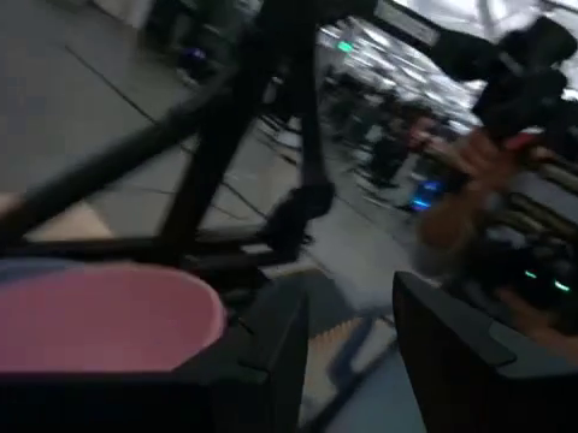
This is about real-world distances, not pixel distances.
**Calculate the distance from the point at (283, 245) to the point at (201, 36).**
~5.53 m

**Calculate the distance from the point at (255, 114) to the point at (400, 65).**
~4.81 m

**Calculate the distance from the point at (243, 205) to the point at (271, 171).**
~0.91 m

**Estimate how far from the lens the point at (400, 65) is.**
~4.64 m

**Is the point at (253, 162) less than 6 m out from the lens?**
yes

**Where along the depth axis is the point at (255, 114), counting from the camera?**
~0.38 m

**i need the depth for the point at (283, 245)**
~0.64 m

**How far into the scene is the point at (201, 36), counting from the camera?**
~5.43 m

